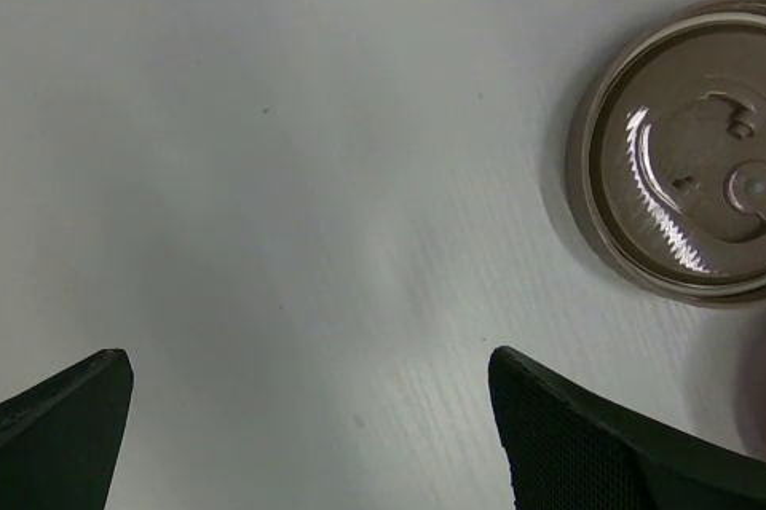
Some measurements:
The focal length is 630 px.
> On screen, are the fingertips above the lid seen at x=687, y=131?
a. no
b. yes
a
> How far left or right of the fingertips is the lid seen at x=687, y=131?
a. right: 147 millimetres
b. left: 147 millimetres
a
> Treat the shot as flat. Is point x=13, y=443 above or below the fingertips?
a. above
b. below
b
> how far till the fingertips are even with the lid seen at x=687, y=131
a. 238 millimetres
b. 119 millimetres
b
